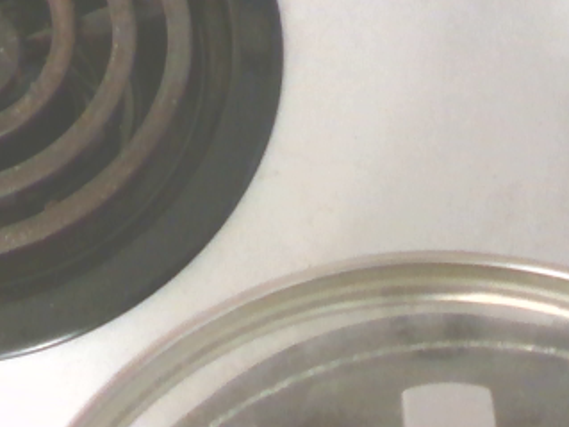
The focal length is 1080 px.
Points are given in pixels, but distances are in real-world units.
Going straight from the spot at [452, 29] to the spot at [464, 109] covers 0.027 m.
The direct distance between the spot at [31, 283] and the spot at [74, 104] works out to 0.056 m.
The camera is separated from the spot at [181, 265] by 0.305 m.
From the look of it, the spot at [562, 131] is 0.317 m from the camera.
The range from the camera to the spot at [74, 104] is 0.319 m.
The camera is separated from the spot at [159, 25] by 0.327 m.
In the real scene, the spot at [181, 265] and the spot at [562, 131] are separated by 0.116 m, point to point.
